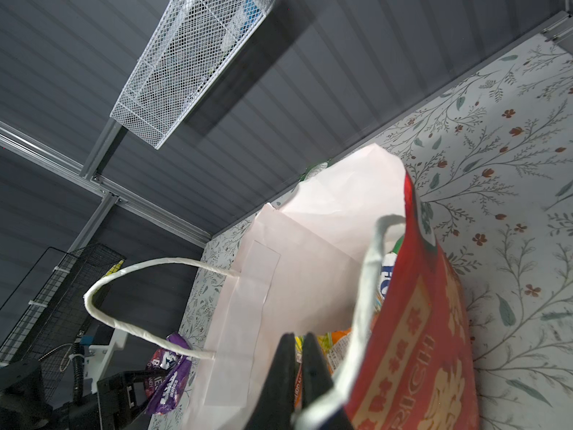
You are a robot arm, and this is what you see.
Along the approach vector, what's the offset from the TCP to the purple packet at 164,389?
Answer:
16.6 centimeters
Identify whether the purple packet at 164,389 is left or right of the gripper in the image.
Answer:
left
